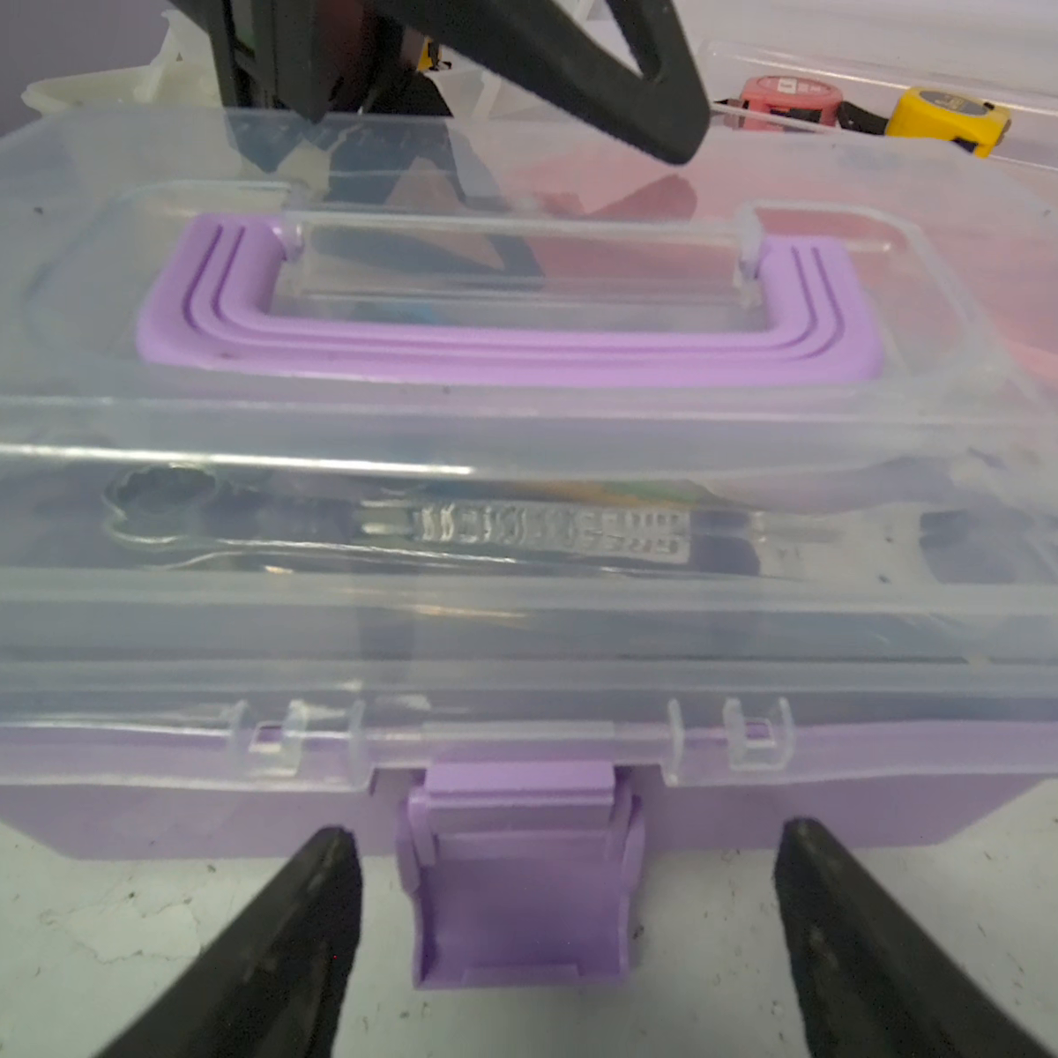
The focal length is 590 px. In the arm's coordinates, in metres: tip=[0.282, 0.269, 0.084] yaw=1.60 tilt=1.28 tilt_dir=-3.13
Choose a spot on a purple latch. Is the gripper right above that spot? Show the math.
Purple latch: pixel (523, 835)
Where the gripper would land: (555, 963)
Gap right in the picture ≈ -0.007 m
Gap up in the picture ≈ 0.007 m
Picture right, in the arm's axes = (cos(yaw), sin(yaw)) = (cos(1.60), sin(1.60)) = (-0.029, 1.000)
Picture up, in the arm's axes = (-sin(yaw), cos(yaw)) = (-1.000, -0.029)
Move = gap right * picture right + gap up * picture up = -0.007 * (-0.029, 1.000) + 0.007 * (-1.000, -0.029) = (-0.007, -0.007) m
New position = tip + move = (0.282, 0.269) + (-0.007, -0.007) = (0.275, 0.262) m
Distance to move = sqrt((-0.007)^2 + (-0.007)^2) = 0.010 m
Lined up (within 0.02 m)? 0.010 < 0.02, so yes
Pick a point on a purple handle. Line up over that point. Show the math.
Purple handle: pixel (205, 324)
Where the gripper would land: (555, 963)
Gap right in the picture ≈ -0.057 m
Gap up in the picture ≈ 0.048 m
Picture right, in the arm's axes = (cos(yaw), sin(yaw)) = (cos(1.60), sin(1.60)) = (-0.029, 1.000)
Picture up, in the arm's axes = (-sin(yaw), cos(yaw)) = (-1.000, -0.029)
Move = gap right * picture right + gap up * picture up = -0.057 * (-0.029, 1.000) + 0.048 * (-1.000, -0.029) = (-0.046, -0.058) m
New position = tip + move = (0.282, 0.269) + (-0.046, -0.058) = (0.236, 0.211) m
Distance to move = sqrt((-0.046)^2 + (-0.058)^2) = 0.074 m
Lined up to begin with (within 0.02 m)? 0.074 >= 0.02, so no
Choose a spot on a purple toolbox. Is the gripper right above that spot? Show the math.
Purple toolbox: pixel (258, 387)
Where the gripper would land: (555, 963)
Gap right in the picture ≈ -0.048 m
Gap up in the picture ≈ 0.040 m
Picture right, in the arm's axes = (cos(yaw), sin(yaw)) = (cos(1.60), sin(1.60)) = (-0.029, 1.000)
Picture up, in the arm's axes = (-sin(yaw), cos(yaw)) = (-1.000, -0.029)
Move = gap right * picture right + gap up * picture up = -0.048 * (-0.029, 1.000) + 0.040 * (-1.000, -0.029) = (-0.039, -0.049) m
New position = tip + move = (0.282, 0.269) + (-0.039, -0.049) = (0.243, 0.220) m
Distance to move = sqrt((-0.039)^2 + (-0.049)^2) = 0.063 m
Lined up (within 0.02 m)? 0.063 >= 0.02, so no
